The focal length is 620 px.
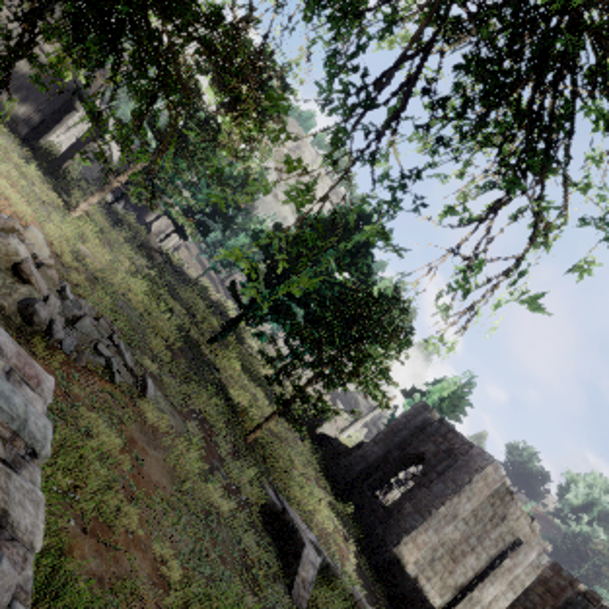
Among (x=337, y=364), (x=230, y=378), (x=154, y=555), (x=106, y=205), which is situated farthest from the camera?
(x=106, y=205)

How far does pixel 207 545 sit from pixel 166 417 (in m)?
3.36

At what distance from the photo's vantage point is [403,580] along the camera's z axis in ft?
83.4

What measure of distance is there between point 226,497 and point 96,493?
5.29 meters

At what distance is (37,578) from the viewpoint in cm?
699

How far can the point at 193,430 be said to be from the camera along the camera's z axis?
633 inches

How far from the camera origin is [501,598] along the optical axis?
99.9 feet

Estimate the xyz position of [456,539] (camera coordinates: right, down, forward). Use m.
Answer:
(6.63, 10.35, 28.16)

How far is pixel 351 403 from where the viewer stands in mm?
69368

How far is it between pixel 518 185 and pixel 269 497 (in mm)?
16132

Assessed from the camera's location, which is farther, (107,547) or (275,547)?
(275,547)

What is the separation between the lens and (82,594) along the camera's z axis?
22.7 feet

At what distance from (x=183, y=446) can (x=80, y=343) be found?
3.52 meters

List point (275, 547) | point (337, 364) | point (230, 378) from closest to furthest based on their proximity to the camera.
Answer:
point (275, 547) → point (337, 364) → point (230, 378)

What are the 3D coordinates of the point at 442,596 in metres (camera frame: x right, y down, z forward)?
(6.15, 13.10, 28.81)

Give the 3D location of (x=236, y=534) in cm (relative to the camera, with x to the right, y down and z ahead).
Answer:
(-158, 522, 1434)

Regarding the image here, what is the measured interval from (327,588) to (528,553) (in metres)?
15.4

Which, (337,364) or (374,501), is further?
(374,501)

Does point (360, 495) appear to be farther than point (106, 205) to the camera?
No

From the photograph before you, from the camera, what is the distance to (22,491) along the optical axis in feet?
12.4

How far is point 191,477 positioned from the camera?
13.4 m

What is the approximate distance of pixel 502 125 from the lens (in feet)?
7.41

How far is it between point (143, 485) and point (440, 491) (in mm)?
18528
